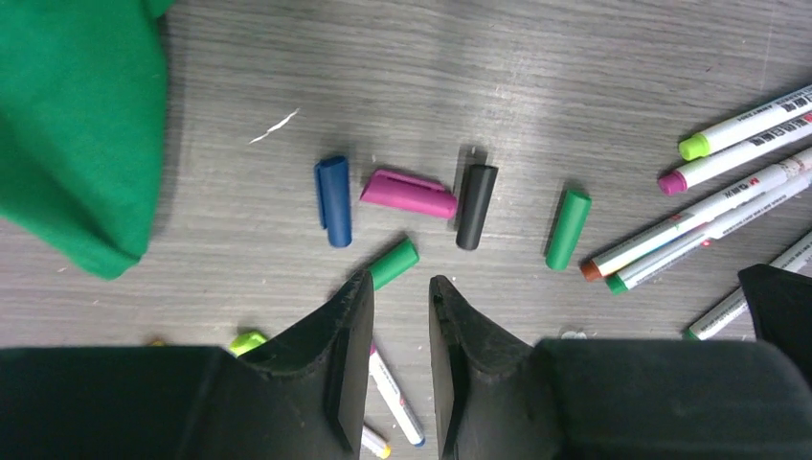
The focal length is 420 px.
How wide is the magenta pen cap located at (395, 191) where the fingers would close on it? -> 1.4cm
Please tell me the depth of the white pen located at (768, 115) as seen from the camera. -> 17.1cm
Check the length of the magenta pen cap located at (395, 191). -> 3.9cm
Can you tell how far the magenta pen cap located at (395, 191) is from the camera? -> 17.4cm
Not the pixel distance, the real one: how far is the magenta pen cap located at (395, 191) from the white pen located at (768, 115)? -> 15.9cm
